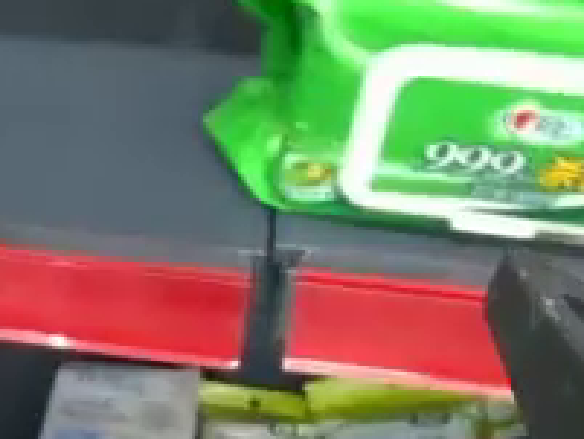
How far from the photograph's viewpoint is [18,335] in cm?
36.8

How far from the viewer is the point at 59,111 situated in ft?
1.390

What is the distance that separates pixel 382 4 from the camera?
1.072 feet

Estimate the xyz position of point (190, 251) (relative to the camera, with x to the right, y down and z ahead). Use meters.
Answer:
(-0.039, 0.012, 0.368)

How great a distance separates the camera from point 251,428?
76.6cm

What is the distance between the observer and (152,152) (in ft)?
1.348

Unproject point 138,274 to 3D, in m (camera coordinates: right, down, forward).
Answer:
(-0.058, 0.020, 0.362)

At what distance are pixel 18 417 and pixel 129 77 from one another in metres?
0.407

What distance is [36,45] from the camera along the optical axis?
18.30 inches

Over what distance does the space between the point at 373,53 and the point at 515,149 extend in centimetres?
6.0

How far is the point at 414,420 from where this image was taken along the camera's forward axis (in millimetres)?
758

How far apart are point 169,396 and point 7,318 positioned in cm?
40.4

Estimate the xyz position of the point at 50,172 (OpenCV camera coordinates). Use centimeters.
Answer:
(-9.8, -2.0, 38.8)

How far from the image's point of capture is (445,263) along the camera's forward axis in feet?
1.236

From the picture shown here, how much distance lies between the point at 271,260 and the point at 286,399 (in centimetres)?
45.4

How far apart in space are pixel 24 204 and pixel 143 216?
0.047m

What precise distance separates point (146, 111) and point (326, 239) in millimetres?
108

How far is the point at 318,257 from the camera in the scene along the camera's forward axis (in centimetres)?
37.4
